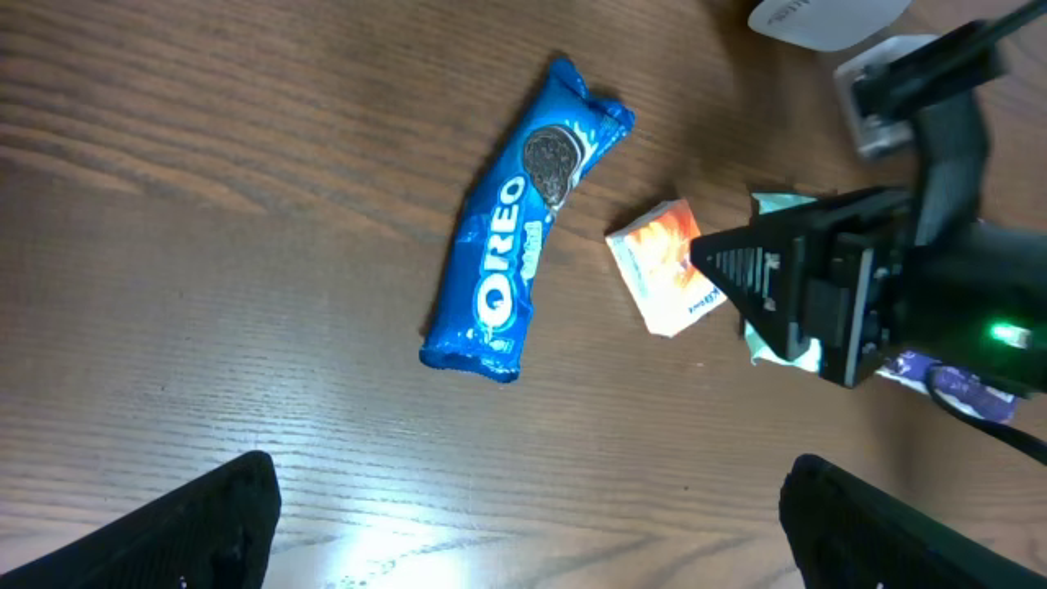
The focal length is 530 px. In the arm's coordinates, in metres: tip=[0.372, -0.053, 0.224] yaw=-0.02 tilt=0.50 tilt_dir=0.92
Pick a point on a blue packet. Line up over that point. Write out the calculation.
Blue packet: pixel (573, 128)
Where the gripper would land: (404, 330)
Gap right in the picture: about 0.091 m
Gap up in the picture: about 0.118 m
Picture right, in the arm's axes = (cos(yaw), sin(yaw)) = (cos(-0.02), sin(-0.02)) = (1.000, -0.020)
Picture up, in the arm's axes = (-sin(yaw), cos(yaw)) = (0.020, 1.000)
Move = gap right * picture right + gap up * picture up = 0.091 * (1.000, -0.020) + 0.118 * (0.020, 1.000) = (0.093, 0.116) m
Goal = tip + move = (0.372, -0.053) + (0.093, 0.116) = (0.465, 0.063) m
Length of the move = sqrt(0.093^2 + 0.116^2) = 0.149 m
Already lined up (within 0.02 m)? 0.149 >= 0.02, so no
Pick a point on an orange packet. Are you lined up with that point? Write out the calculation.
Orange packet: pixel (674, 292)
Where the gripper would land: (404, 330)
Gap right in the picture: about 0.164 m
Gap up in the picture: about 0.023 m
Picture right, in the arm's axes = (cos(yaw), sin(yaw)) = (cos(-0.02), sin(-0.02)) = (1.000, -0.020)
Picture up, in the arm's axes = (-sin(yaw), cos(yaw)) = (0.020, 1.000)
Move = gap right * picture right + gap up * picture up = 0.164 * (1.000, -0.020) + 0.023 * (0.020, 1.000) = (0.164, 0.020) m
Goal = tip + move = (0.372, -0.053) + (0.164, 0.020) = (0.536, -0.033) m
Length of the move = sqrt(0.164^2 + 0.020^2) = 0.165 m
Lined up (within 0.02 m)? 0.165 >= 0.02, so no
